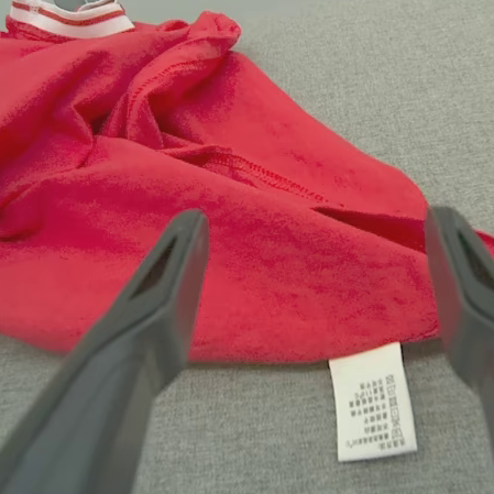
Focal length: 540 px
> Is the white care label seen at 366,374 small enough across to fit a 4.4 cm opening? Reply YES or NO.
YES
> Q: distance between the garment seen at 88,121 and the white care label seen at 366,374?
16.8 cm
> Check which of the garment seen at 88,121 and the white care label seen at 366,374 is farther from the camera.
the garment
